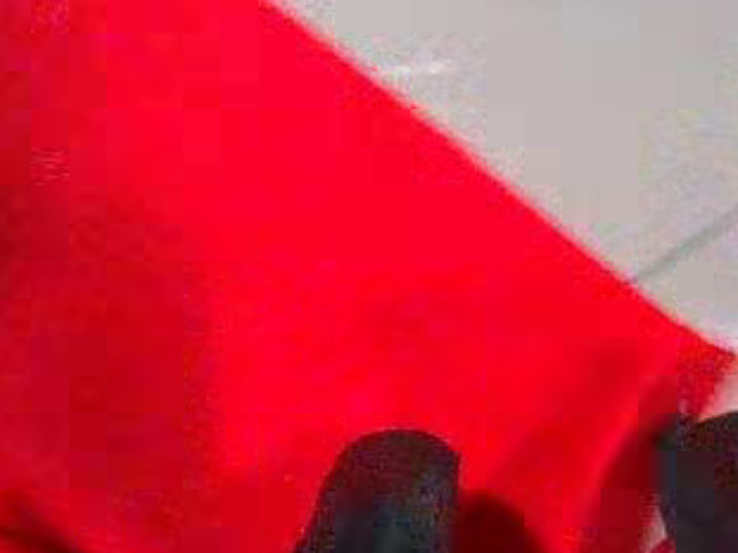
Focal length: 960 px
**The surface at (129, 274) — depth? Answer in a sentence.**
The depth of the surface at (129, 274) is 0.123 m.

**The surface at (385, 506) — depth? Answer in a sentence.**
The depth of the surface at (385, 506) is 0.080 m.

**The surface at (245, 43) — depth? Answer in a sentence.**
The depth of the surface at (245, 43) is 0.122 m.

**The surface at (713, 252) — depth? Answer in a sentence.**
The depth of the surface at (713, 252) is 0.774 m.

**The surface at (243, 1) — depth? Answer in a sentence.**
The depth of the surface at (243, 1) is 0.123 m.

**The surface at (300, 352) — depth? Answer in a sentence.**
The depth of the surface at (300, 352) is 0.117 m.

